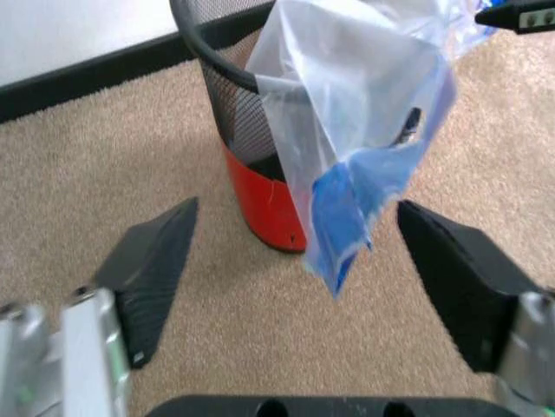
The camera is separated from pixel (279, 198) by 30.8 cm.
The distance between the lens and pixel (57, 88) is 49.0 cm.
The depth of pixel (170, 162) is 47.5 cm.
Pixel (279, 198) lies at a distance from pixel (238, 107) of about 10.7 cm.
